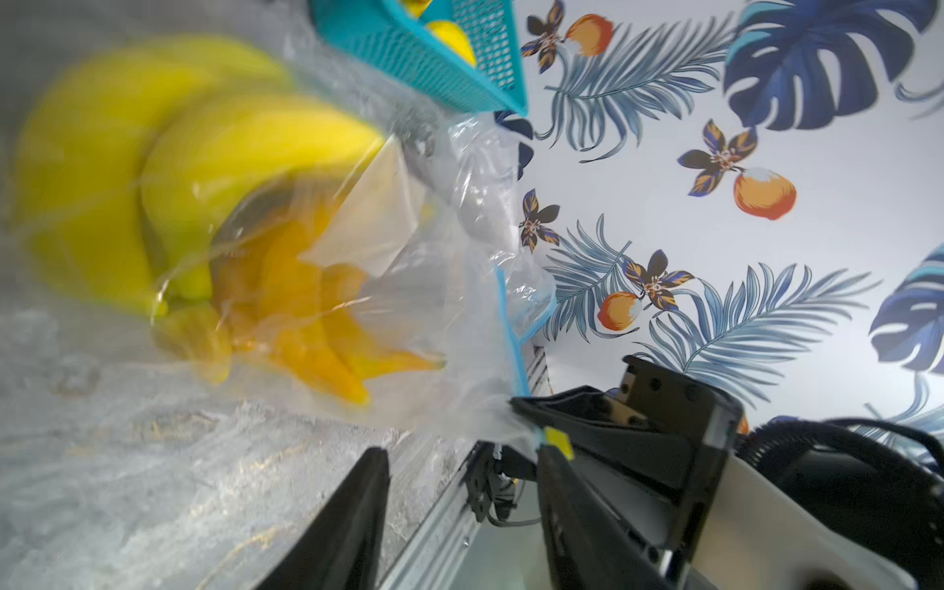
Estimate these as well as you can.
> What advance is still needed to bring the fingertips level with the banana at (x=80, y=269)?
8.4 centimetres
> From the wrist cam's point of view, where is the banana at (x=80, y=269) relative to the gripper's aim, horizontally and vertically?
Left 18.8 centimetres / up 1.9 centimetres
